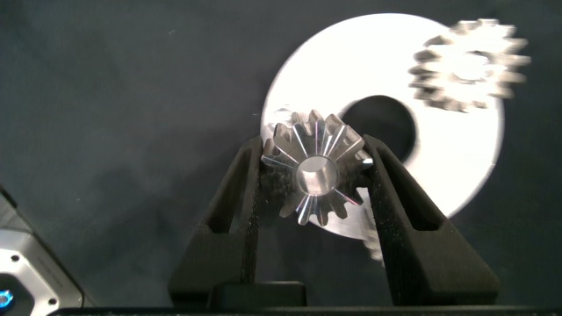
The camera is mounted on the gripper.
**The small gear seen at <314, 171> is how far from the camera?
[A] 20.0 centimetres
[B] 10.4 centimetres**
[B]

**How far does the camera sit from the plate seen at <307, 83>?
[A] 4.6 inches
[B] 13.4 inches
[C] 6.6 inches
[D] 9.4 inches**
[C]

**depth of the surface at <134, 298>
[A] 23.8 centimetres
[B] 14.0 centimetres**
[A]

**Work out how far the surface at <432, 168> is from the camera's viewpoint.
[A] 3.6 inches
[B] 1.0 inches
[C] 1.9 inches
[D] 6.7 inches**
[D]

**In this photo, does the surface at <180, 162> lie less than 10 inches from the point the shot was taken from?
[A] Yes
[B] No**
[A]

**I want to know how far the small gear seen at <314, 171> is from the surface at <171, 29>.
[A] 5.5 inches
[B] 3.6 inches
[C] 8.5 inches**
[A]

